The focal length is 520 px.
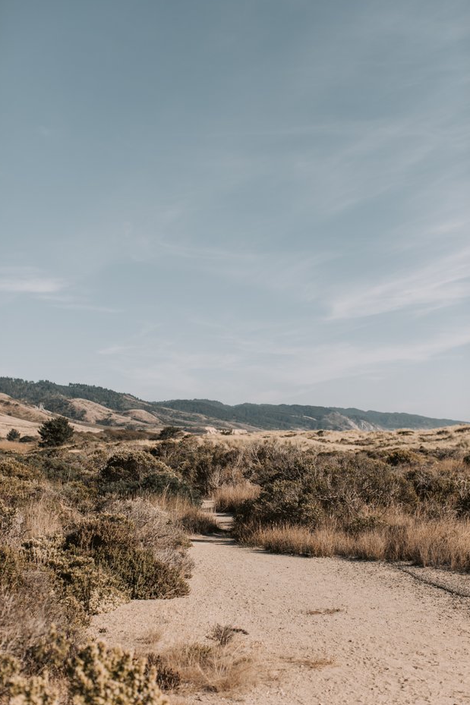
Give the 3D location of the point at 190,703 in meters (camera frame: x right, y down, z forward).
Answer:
(-0.36, 2.84, 4.17)

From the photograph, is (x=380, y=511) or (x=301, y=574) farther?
(x=380, y=511)

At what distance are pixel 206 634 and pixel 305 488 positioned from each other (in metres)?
7.67

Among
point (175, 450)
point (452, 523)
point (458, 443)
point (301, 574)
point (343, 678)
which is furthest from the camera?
point (458, 443)

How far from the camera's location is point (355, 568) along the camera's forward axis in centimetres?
912

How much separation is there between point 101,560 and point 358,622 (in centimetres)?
350

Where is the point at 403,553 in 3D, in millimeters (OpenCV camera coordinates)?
(3105, 3727, 9558)

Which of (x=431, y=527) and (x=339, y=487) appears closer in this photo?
(x=431, y=527)

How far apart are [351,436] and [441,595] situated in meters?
47.3

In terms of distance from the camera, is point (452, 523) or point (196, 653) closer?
point (196, 653)

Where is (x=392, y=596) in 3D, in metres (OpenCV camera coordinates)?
(2.25, 3.51, 7.43)

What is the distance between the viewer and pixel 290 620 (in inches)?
253

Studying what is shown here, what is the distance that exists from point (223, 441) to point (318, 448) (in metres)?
7.07

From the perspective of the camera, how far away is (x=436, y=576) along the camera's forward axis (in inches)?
331

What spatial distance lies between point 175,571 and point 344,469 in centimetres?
893

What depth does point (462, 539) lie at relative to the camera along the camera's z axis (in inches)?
364

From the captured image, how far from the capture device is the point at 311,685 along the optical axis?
178 inches

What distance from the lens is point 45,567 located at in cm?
643

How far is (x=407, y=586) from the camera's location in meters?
7.88

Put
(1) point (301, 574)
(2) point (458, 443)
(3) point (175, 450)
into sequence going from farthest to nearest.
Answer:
1. (2) point (458, 443)
2. (3) point (175, 450)
3. (1) point (301, 574)

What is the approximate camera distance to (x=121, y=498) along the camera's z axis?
1343cm

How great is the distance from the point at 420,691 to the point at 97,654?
303 cm

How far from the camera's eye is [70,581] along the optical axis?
646 centimetres
